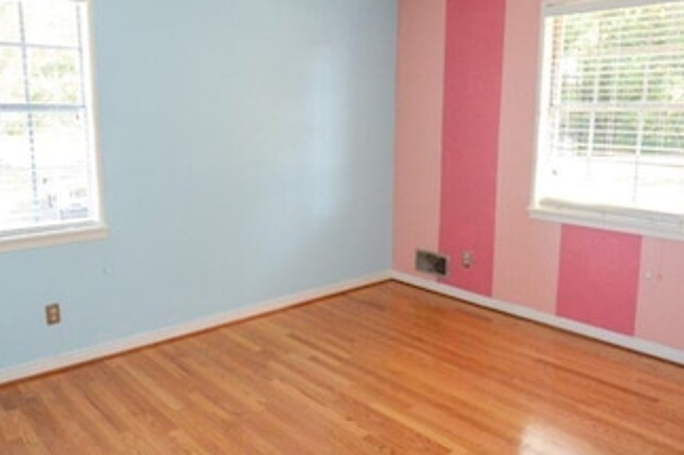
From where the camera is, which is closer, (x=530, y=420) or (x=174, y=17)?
(x=530, y=420)

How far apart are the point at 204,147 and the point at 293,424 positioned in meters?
1.89

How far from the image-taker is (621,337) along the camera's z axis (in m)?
3.73

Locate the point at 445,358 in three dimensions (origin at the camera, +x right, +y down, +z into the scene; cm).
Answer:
(63, 79, 353)

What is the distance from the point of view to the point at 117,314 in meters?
3.51

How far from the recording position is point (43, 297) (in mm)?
3199

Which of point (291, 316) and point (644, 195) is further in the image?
point (291, 316)

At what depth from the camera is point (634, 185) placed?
3.59 metres

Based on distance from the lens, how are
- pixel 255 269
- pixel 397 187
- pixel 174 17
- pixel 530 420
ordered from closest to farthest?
1. pixel 530 420
2. pixel 174 17
3. pixel 255 269
4. pixel 397 187

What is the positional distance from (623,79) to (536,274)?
142 cm

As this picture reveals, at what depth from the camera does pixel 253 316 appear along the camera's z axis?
417cm

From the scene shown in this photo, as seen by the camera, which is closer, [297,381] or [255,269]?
[297,381]

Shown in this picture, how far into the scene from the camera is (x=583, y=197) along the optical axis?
12.6ft

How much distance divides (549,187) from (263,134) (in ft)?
6.72

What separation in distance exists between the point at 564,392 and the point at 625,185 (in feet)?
4.55

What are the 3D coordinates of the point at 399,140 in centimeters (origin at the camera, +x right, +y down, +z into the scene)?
(49, -76, 493)

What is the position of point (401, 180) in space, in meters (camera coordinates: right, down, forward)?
(0.51, -0.42, 4.97)

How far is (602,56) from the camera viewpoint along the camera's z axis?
3586mm

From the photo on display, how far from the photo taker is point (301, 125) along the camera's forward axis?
4267 millimetres

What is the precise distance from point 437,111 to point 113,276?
8.97 feet

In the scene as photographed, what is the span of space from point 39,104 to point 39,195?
51cm

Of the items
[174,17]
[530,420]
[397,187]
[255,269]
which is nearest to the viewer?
[530,420]

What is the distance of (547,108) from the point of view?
3.91 metres
